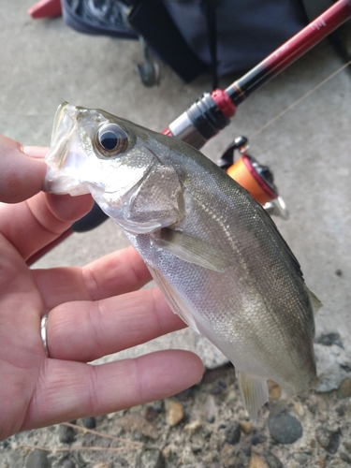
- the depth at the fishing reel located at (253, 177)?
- 19.9 inches.
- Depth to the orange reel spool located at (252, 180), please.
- 19.9 inches.
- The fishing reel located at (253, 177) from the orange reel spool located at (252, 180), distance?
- 0.1 inches.
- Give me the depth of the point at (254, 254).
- 16.4 inches.
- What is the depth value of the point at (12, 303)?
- 18.2 inches.
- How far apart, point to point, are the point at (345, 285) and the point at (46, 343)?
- 11.3 inches.
